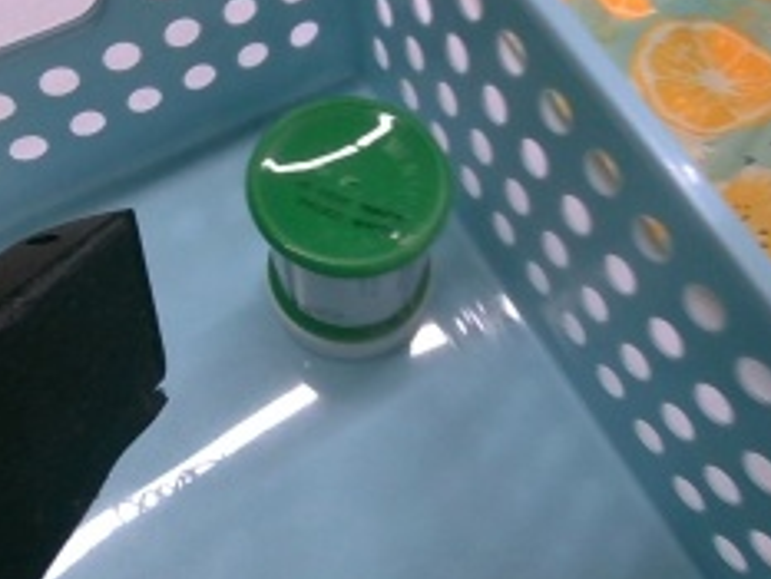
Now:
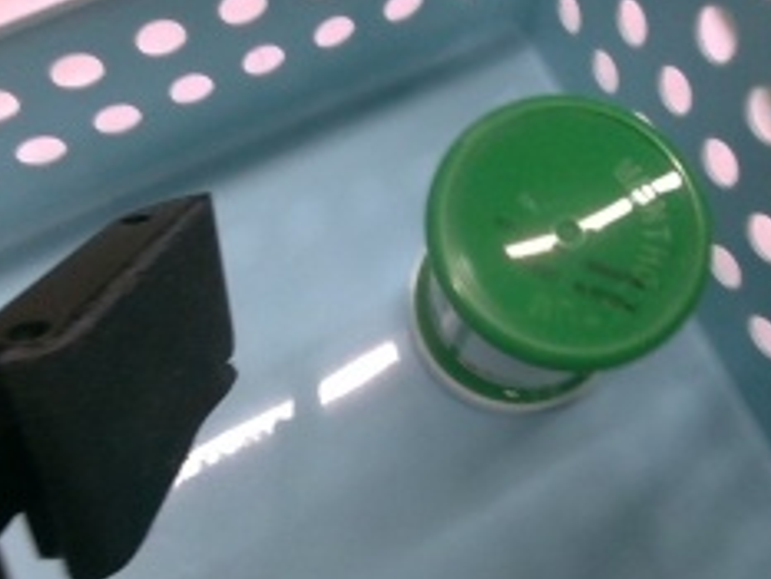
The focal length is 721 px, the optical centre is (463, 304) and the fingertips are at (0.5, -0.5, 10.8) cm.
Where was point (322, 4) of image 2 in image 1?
[187, 55]
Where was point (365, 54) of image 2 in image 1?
[230, 94]
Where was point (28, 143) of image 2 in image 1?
out of view
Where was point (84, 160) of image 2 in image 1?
[3, 182]
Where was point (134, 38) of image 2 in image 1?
[37, 82]
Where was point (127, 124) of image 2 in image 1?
[37, 152]
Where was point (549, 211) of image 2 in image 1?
[331, 171]
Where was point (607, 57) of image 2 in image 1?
[407, 84]
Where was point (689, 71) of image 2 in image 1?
[450, 83]
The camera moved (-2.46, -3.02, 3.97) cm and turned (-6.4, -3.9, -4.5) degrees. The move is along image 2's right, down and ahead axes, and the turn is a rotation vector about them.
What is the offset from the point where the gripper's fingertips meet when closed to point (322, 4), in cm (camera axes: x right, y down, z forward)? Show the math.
In image 1: (187, 55)
Lens distortion: small
With the camera's turn undone = (187, 55) rotated by (6.4, 3.9, 4.5) degrees = (254, -52)
Shift in x = 254 − 322 = -68 px
Pixels from centre = 254 − 463 = -209 px
Depth = (focal length × move right − pixels from centre × move ahead) ÷ shift = (721 × (-2.46) − (-209) × 3.97) ÷ (-68) = (-1773.66 − (-829.73)) ÷ (-68) = -943.93 ÷ (-68) = 13.9 cm
Right of the camera = (x − centre x) × depth ÷ focal length = (322 − 463) × 13.9 ÷ 721 = -2.7 cm
Down from the camera = (y − centre y) × depth ÷ focal length = (4 − 304) × 13.9 ÷ 721 = -5.8 cm
Offset = (right, down, depth) − fingertips = (-2.7, -5.8, 13.9) − (0.5, -0.5, 10.8) = (-3.2, -5.3, 3.1) cm
Between the fingers? no
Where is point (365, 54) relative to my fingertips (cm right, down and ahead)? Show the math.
In image 1: (230, 94)
Lens distortion: small
With the camera's turn undone = (230, 94) rotated by (6.4, 3.9, 4.5) degrees = (295, -8)
Shift in x = 295 − 365 = -70 px
Pixels from centre = 295 − 463 = -168 px
Depth = (focal length × move right − pixels from centre × move ahead) ÷ shift = (721 × (-2.46) − (-168) × 3.97) ÷ (-70) = (-1773.66 − (-666.96)) ÷ (-70) = -1106.7 ÷ (-70) = 15.8 cm
Right of the camera = (x − centre x) × depth ÷ focal length = (365 − 463) × 15.8 ÷ 721 = -2.1 cm
Down from the camera = (y − centre y) × depth ÷ focal length = (54 − 304) × 15.8 ÷ 721 = -5.5 cm
Offset = (right, down, depth) − fingertips = (-2.1, -5.5, 15.8) − (0.5, -0.5, 10.8) = (-2.6, -5.0, 5.0) cm
Between the fingers? no
